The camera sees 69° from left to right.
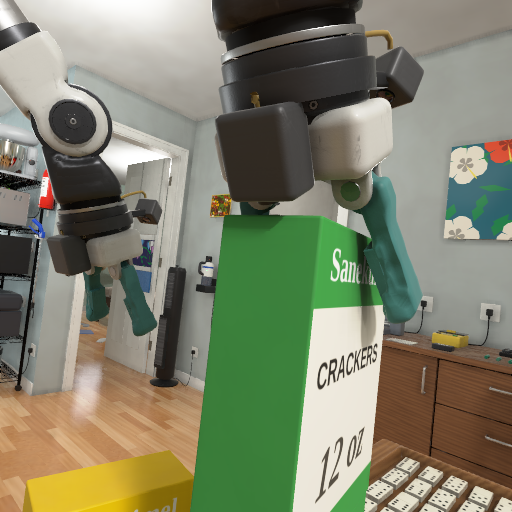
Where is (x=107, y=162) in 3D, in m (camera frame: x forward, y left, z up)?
(5.620, 2.231, 1.405)

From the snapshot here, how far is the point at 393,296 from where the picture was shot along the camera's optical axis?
0.581ft

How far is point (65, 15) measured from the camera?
2208mm

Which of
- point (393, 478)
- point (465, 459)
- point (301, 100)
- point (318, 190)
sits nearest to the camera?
point (301, 100)

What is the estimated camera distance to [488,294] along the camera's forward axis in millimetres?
1861

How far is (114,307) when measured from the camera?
3882mm

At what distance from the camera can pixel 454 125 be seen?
6.727ft

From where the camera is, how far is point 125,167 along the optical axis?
5.81 metres

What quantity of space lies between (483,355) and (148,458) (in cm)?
164.5

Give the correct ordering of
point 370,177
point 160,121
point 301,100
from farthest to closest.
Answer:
point 160,121, point 370,177, point 301,100

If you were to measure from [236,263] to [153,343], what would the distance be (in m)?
3.52

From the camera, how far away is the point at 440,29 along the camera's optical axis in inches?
77.77

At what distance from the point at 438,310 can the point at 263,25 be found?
2.14 m

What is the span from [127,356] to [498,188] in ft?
10.85

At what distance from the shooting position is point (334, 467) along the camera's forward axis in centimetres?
17.5

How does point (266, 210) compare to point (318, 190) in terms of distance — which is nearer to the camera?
point (266, 210)

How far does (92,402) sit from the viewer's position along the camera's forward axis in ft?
8.80

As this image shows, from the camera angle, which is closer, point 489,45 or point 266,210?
point 266,210

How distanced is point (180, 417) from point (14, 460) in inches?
39.54

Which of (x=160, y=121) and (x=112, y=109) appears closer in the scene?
(x=112, y=109)

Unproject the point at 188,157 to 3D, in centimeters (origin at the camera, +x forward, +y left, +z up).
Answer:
(357.5, 64.5, 94.1)

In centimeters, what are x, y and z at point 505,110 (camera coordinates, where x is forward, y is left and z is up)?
(189.5, -126.4, 73.7)

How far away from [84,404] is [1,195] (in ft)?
5.42
